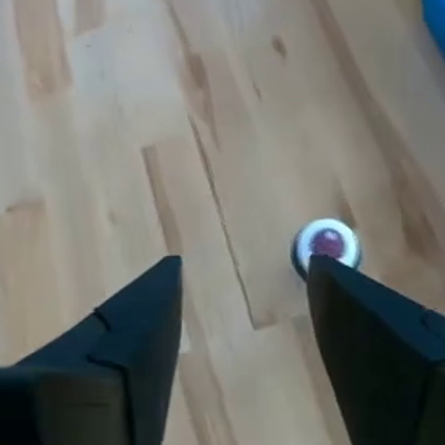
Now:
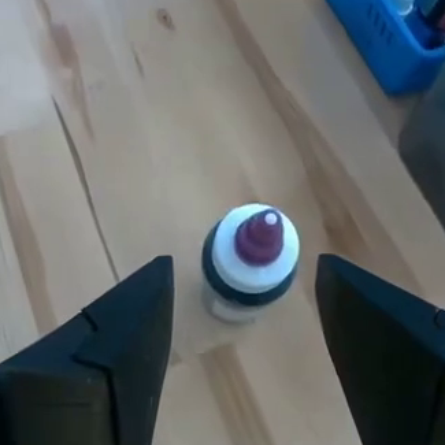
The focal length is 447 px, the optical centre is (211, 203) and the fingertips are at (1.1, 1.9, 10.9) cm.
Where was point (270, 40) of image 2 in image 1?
[369, 61]
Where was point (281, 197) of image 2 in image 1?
[367, 200]
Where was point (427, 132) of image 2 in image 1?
out of view
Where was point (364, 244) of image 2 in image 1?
[438, 244]
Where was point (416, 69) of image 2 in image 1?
out of view
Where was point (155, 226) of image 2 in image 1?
[264, 218]
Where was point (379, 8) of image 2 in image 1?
out of view
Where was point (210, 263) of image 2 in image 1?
[295, 254]
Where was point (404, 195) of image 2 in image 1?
out of view
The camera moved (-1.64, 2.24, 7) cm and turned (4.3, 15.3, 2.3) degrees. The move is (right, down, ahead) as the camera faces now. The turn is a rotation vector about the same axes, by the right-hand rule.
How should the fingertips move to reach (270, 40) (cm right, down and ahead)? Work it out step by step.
Same point in image 1: (369, 61)
Lens distortion: small
With the camera's turn undone = (369, 61) rotated by (-4.3, -15.3, -2.3) degrees = (237, 100)
Parallax in y = 100 - 40 = 60 px
Pixels from centre = 100 - 203 = -103 px
Depth = (focal length * move down - pixels from centre * move ahead) / parallax = (447 * 2.24 - (-103) * 7) / 60 = (1001.28 - (-721)) / 60 = 1722.28 / 60 = 28.7 cm
Right of the camera = (x - centre x) * depth / focal length = (270 - 211) * 28.7 / 447 = 3.8 cm
Down from the camera = (y - centre y) * depth / focal length = (40 - 203) * 28.7 / 447 = -10.5 cm
Offset = (right, down, depth) - fingertips = (3.8, -10.5, 28.7) - (1.1, 1.9, 10.9) = (2.7, -12.4, 17.8) cm
Between the fingers? no
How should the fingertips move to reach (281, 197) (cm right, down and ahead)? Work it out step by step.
Same point in image 1: (367, 200)
Lens distortion: small
With the camera's turn undone = (367, 200) rotated by (-4.3, -15.3, -2.3) degrees = (242, 229)
Parallax in x = 242 - 281 = -39 px
Pixels from centre = 242 - 211 = 31 px
Depth = (focal length * move right - pixels from centre * move ahead) / parallax = (447 * (-1.64) - 31 * 7) / (-39) = (-733.08 - 217) / (-39) = -950.08 / (-39) = 24.4 cm
Right of the camera = (x - centre x) * depth / focal length = (281 - 211) * 24.4 / 447 = 3.8 cm
Down from the camera = (y - centre y) * depth / focal length = (197 - 203) * 24.4 / 447 = -0.3 cm
Offset = (right, down, depth) - fingertips = (3.8, -0.3, 24.4) - (1.1, 1.9, 10.9) = (2.7, -2.2, 13.5) cm
Between the fingers? no
